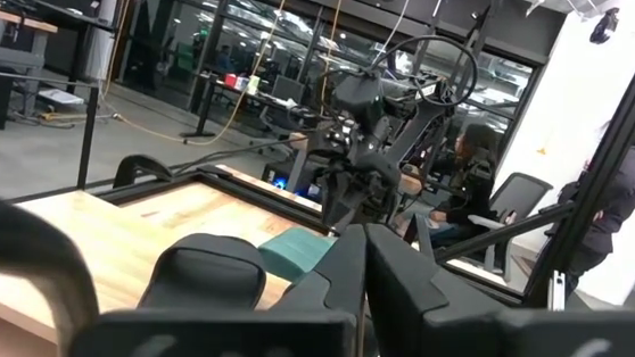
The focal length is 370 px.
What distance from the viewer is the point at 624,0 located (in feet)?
11.553

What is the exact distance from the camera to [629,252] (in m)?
3.397

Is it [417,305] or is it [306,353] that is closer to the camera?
[306,353]

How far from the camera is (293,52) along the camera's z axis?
15.500 feet

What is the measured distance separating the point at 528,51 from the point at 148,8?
4.914 metres

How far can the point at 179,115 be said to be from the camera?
16.800 ft

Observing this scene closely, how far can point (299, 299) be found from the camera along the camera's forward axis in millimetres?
62

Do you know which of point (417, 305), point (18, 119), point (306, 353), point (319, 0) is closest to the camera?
point (306, 353)

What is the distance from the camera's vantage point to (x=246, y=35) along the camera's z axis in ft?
15.815

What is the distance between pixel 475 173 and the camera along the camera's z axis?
2081 mm

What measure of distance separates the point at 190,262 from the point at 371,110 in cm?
33.9

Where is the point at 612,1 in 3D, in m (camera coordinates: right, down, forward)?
(3.035, -1.820, 3.602)

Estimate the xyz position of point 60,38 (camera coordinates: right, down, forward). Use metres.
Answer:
(-2.824, -1.550, 4.139)

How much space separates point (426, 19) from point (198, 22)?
9.666ft

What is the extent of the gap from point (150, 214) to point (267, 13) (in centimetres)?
467.6

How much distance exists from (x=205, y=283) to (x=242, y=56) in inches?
193.88

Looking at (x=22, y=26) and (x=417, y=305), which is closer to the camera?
(x=417, y=305)

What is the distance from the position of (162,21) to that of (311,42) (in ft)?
6.884

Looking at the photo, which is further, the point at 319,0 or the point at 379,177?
the point at 319,0

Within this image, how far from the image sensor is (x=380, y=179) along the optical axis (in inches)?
21.76

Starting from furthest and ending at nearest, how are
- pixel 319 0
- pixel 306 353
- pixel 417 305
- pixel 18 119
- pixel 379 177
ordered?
pixel 319 0, pixel 18 119, pixel 379 177, pixel 417 305, pixel 306 353

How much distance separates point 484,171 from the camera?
6.725 feet

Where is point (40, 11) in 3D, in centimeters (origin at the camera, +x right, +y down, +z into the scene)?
(-274.3, -165.4, 373.2)
